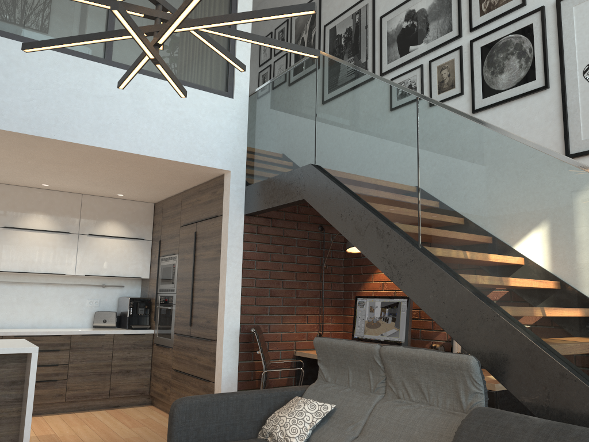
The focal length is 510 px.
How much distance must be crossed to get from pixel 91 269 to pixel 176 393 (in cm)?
181

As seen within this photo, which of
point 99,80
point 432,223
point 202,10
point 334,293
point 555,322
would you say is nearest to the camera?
point 555,322

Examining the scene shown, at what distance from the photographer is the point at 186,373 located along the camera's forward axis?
506cm

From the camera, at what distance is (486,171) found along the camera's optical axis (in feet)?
8.76

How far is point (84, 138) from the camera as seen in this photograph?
403 cm

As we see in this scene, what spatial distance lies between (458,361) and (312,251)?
2.79 m

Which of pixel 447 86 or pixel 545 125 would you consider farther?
pixel 447 86

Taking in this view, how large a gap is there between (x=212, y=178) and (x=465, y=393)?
3.32 meters

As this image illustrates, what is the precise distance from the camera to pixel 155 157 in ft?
14.3

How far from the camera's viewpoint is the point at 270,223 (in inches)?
193

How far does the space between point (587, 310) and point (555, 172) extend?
634mm

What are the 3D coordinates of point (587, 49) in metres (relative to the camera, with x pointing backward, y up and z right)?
(-3.45, 1.16, 1.98)

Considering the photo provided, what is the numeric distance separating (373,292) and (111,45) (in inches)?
127

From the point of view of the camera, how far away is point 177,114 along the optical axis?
4.50 meters

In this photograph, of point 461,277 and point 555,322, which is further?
point 461,277

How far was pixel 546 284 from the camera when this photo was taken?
2339 mm

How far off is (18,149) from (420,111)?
10.7 ft

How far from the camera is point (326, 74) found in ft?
13.0

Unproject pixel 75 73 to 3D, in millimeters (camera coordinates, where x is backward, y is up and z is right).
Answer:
(-4045, 1170, -1736)

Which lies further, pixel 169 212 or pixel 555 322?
pixel 169 212

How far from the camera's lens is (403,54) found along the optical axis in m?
4.93

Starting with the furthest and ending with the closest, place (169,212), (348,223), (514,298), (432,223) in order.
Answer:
1. (169,212)
2. (348,223)
3. (432,223)
4. (514,298)

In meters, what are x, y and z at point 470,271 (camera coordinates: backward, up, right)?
(-2.69, -0.27, 0.93)
